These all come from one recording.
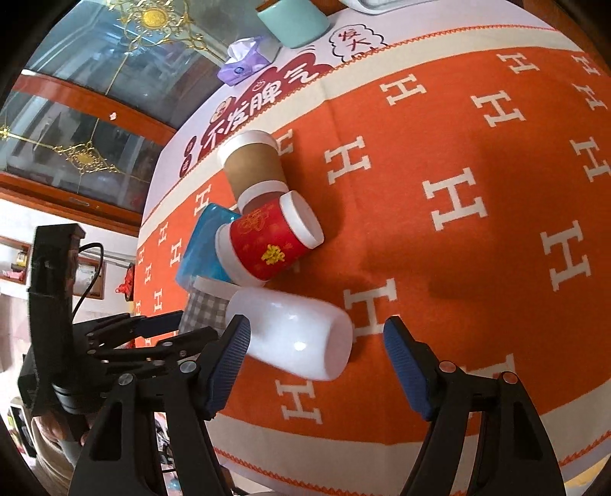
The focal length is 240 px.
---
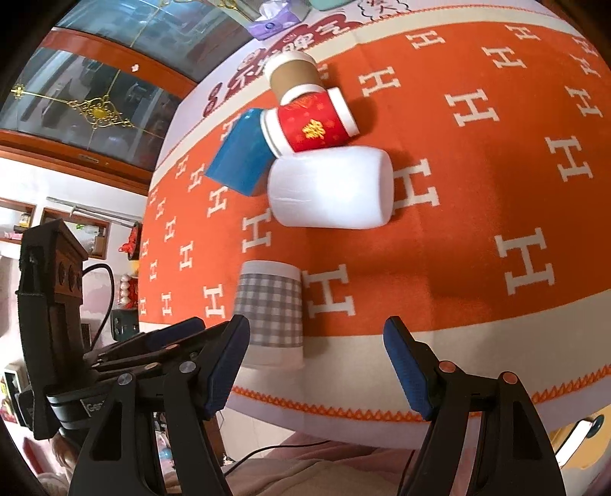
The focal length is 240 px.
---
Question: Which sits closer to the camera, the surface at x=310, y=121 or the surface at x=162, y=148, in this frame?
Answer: the surface at x=310, y=121

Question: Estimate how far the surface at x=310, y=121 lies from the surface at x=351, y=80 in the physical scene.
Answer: 5.0 in

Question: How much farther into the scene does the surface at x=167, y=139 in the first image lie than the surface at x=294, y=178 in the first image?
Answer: 15.5 in

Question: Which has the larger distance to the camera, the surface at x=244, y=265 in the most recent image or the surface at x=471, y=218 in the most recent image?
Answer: the surface at x=244, y=265 in the most recent image

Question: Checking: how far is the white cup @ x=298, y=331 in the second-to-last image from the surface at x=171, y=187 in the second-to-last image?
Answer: 21.4 in

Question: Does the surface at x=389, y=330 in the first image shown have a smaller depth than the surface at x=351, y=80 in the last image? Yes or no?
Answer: yes

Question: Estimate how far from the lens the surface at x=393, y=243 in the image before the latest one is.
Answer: 7.3 in

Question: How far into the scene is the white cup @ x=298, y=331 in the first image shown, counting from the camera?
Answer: 6.1 in

